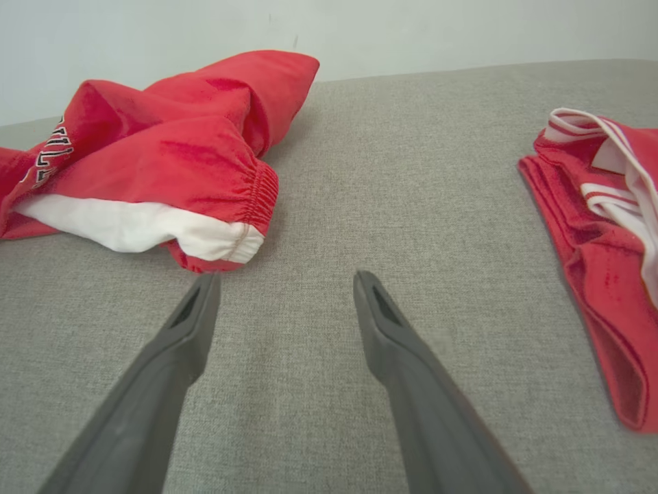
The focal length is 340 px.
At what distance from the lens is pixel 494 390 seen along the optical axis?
5.56 inches

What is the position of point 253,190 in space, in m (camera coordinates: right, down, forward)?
(-0.036, -0.027, 0.157)

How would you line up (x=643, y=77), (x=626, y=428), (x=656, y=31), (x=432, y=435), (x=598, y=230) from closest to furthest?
1. (x=432, y=435)
2. (x=626, y=428)
3. (x=598, y=230)
4. (x=643, y=77)
5. (x=656, y=31)

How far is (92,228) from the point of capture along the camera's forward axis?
18.2 cm

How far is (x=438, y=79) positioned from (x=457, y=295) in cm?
25.6

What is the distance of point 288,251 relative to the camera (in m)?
0.186

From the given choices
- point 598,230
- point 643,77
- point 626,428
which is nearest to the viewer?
point 626,428

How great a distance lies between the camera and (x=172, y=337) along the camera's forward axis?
7.8 centimetres

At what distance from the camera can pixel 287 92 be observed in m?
0.217

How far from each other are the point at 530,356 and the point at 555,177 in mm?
108

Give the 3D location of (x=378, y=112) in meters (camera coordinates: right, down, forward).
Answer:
(0.041, -0.112, 0.285)

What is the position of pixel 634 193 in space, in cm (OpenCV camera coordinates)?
(14.9, -2.6, 17.2)

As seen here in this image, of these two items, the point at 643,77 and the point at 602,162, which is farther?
the point at 643,77

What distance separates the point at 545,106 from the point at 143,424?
330 millimetres

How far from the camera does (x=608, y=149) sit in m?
0.185

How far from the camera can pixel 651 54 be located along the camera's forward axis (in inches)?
18.92

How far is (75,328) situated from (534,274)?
23.6 centimetres

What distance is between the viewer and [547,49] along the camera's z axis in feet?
1.577

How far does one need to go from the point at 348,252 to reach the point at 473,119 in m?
0.162

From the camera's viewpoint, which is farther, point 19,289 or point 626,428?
point 19,289

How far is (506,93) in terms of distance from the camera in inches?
11.70

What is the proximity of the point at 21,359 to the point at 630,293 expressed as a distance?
291 millimetres

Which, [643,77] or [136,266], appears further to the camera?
[643,77]
